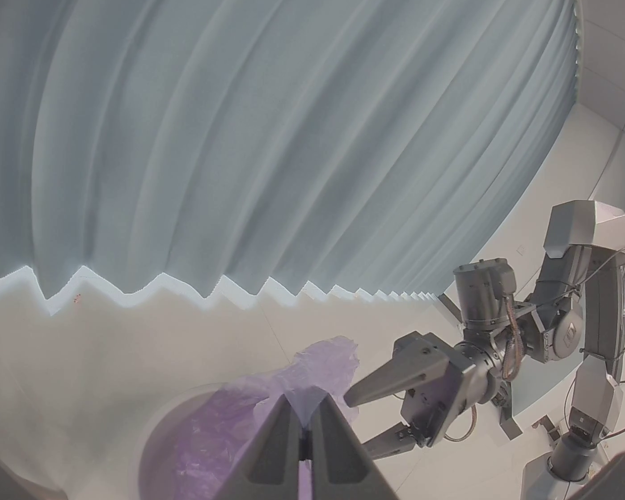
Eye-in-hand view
The point at (377, 313) and the point at (239, 289): which one is nearer to the camera?
1) the point at (377, 313) 2) the point at (239, 289)
2
Figure out whether the point at (303, 118) or the point at (460, 88) is nearer the camera.
1) the point at (303, 118) 2) the point at (460, 88)
1
I need to know: is the point at (123, 299) over 40 inches from the camera?
1) No 2) Yes
1
What distance separates the point at (465, 153) from the camera?
1) 35 inches 2) 73 inches 3) 8 inches 4) 17 inches
1
Estimate the real-world distance between the point at (123, 299) and the point at (239, 289).
1) 8 inches 2) 14 inches
2
